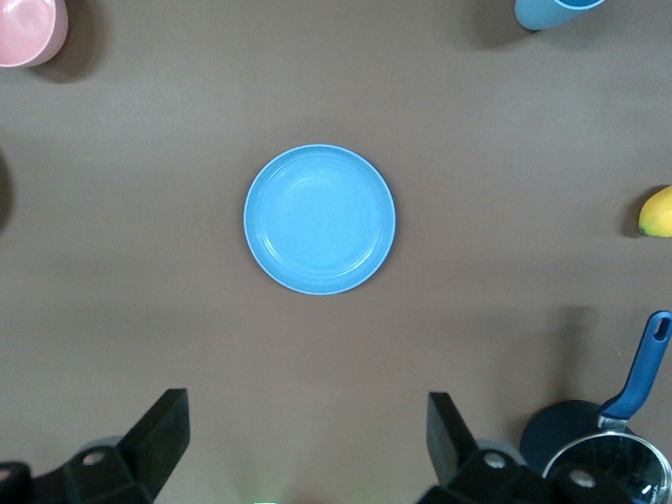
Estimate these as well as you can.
Q: How far is the fingertip position from the blue plate @ (x=320, y=219) (cm)? Number only.
A: 40.0
